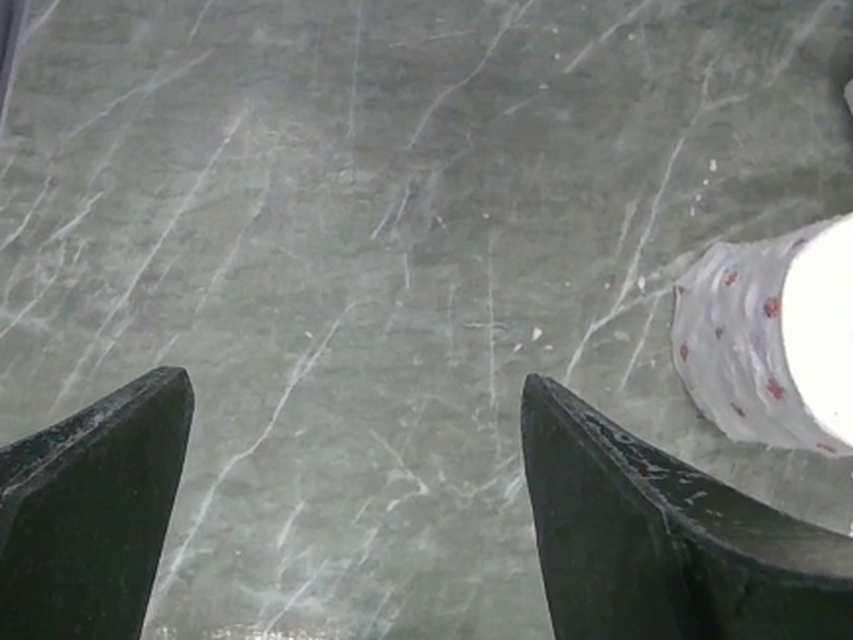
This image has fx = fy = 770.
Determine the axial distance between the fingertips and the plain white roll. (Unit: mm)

114 mm.

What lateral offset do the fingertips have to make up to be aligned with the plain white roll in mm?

193 mm to the right.

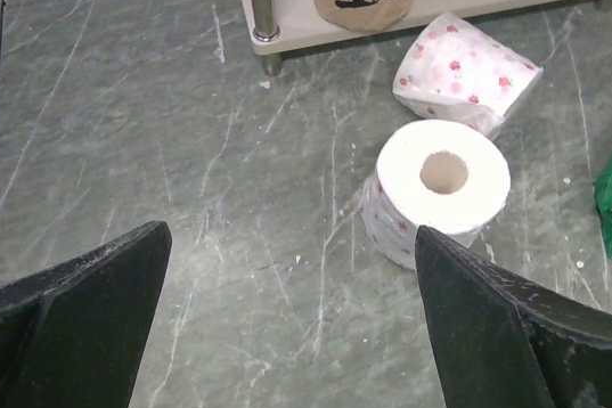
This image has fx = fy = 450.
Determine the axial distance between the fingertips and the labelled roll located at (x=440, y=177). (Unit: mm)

168 mm.

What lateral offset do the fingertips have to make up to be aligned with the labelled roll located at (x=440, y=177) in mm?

109 mm to the right.

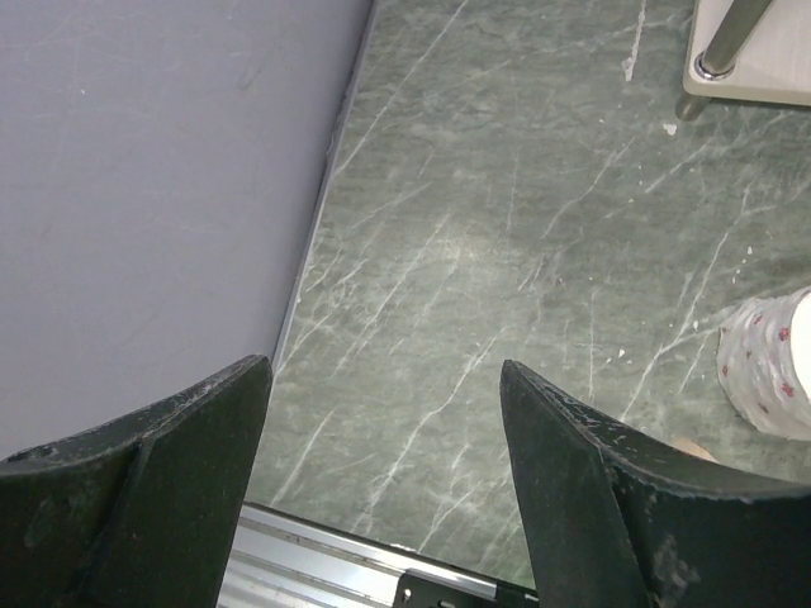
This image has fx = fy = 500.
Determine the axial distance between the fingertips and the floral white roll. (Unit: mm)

120 mm.

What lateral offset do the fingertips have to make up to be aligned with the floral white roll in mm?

249 mm to the right.

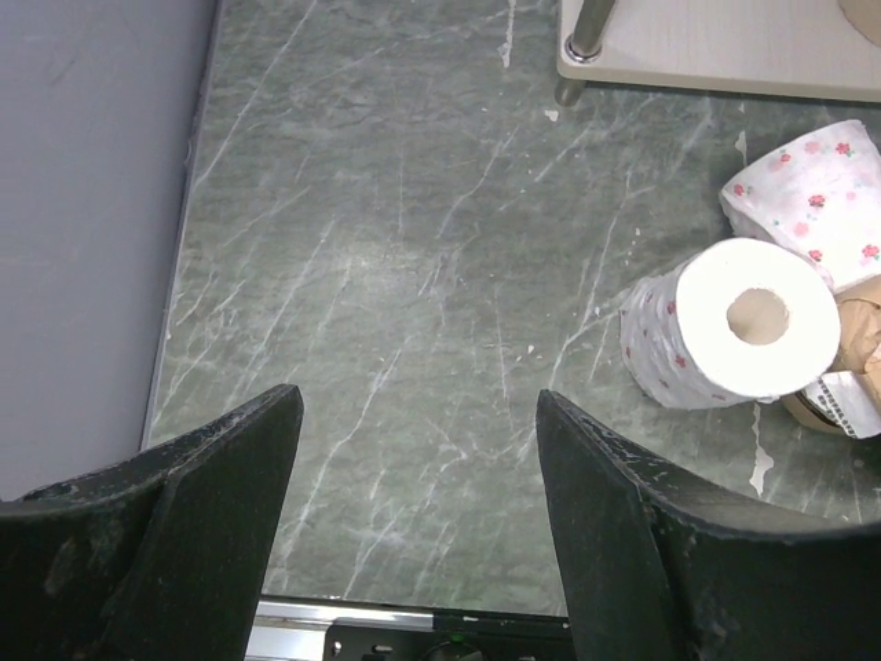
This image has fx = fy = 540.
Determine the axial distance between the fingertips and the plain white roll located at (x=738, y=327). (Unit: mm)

155 mm.

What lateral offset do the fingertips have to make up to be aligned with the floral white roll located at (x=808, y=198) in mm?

262 mm to the right.

